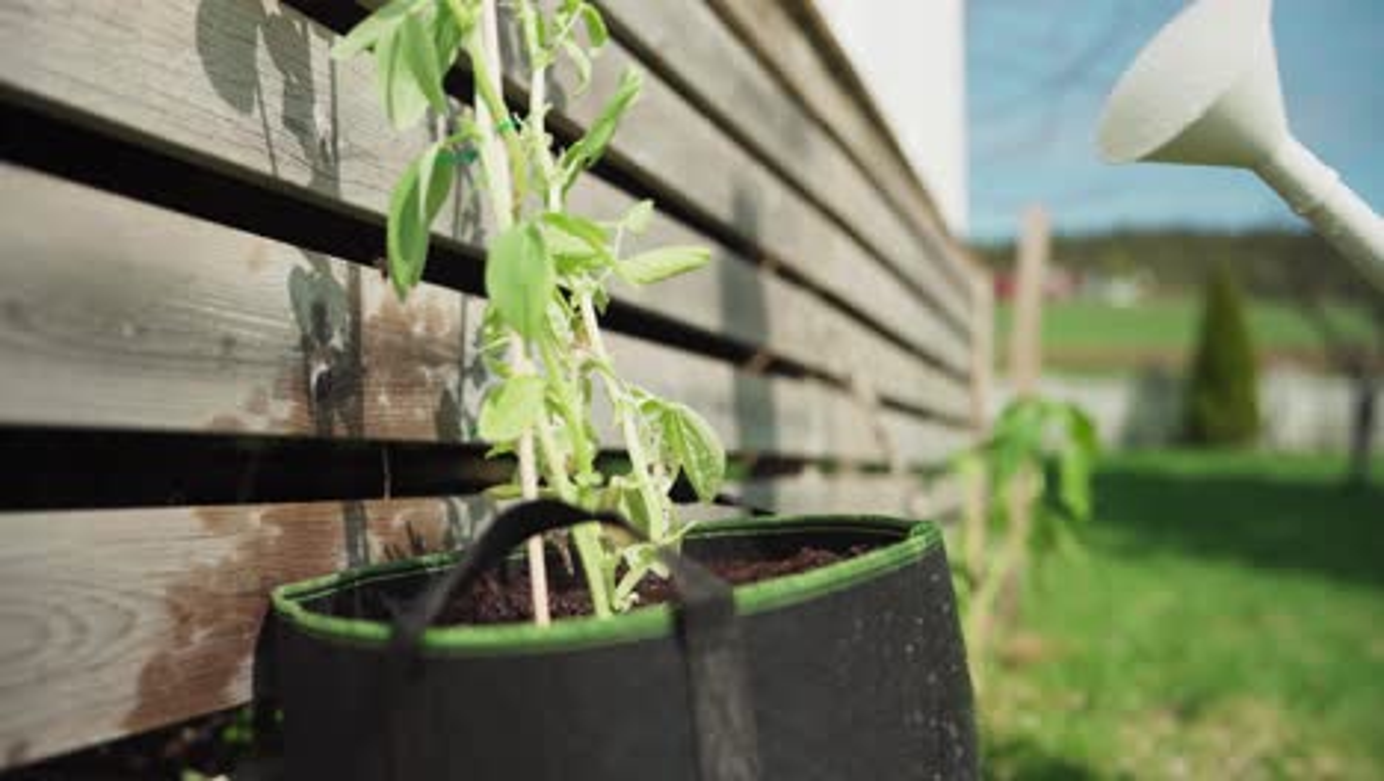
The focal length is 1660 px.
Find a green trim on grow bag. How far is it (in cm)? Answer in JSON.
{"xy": [622, 622], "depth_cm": 84.9}
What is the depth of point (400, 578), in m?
0.977
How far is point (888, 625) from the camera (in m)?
0.897
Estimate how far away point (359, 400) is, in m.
1.025
